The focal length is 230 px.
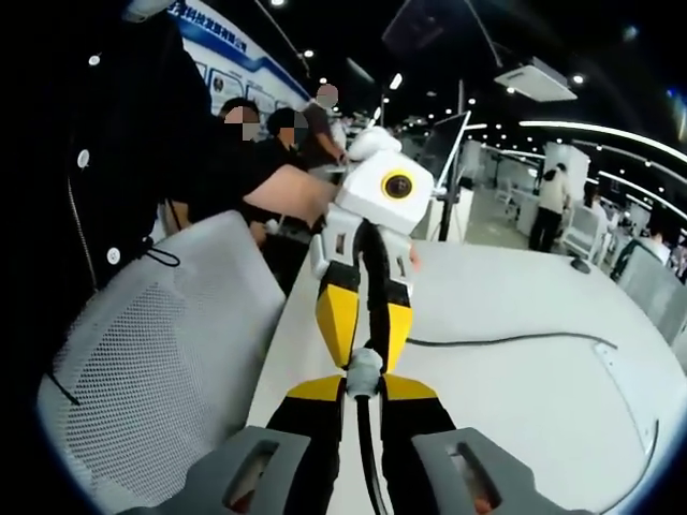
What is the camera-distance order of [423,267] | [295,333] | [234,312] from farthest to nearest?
[423,267] > [295,333] > [234,312]

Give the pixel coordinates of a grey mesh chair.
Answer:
[161, 353]

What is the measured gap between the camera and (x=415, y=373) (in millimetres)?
247

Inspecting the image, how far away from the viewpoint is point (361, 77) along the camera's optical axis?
1145 mm

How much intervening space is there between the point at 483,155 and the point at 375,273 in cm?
557.1

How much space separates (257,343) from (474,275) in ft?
1.497

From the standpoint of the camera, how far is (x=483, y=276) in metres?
0.459

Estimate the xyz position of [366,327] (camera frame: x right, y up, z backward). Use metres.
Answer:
(0.020, -0.088, -0.321)

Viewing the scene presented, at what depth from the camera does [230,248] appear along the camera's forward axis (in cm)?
28.1

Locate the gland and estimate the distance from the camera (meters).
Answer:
(365, 369), 0.109 meters

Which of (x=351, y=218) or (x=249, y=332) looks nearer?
(x=351, y=218)

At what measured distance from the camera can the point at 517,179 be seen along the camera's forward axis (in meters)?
3.778

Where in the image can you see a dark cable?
[365, 438]

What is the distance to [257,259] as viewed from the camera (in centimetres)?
33.4

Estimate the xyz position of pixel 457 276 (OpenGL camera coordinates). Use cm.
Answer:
(22.8, -2.1, -45.7)

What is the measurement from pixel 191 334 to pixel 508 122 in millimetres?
5808

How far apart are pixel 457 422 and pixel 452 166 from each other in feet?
2.263

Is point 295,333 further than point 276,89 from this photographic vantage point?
No

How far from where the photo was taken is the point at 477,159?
4.251 m

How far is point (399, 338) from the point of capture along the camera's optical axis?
13.4 centimetres
